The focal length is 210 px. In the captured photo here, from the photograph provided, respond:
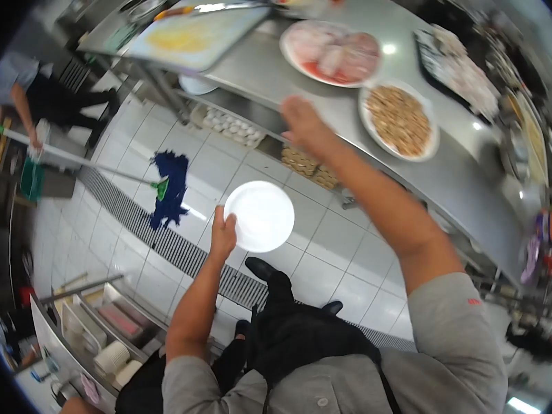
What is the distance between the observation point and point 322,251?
1.276m

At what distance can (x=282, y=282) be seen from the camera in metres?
1.151

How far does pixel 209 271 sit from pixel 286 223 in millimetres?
236

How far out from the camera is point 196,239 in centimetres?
125.9

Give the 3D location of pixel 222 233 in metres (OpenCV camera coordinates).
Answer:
(-0.130, 0.064, 0.499)

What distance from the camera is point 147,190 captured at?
1.259 meters

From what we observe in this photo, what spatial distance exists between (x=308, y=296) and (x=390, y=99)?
1178 mm

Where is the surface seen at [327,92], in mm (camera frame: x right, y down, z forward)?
(120, -278, 449)

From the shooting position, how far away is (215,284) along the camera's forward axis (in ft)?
1.484

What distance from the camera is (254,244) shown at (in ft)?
1.778

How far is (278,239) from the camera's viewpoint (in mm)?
549

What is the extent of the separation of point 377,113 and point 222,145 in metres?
1.090

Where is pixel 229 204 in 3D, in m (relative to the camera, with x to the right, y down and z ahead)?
(-0.123, -0.007, 0.550)

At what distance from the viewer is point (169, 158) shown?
1286 millimetres

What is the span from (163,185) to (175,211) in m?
0.193

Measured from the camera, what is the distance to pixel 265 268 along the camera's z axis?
3.978ft

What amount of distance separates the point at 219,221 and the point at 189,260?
89.4cm
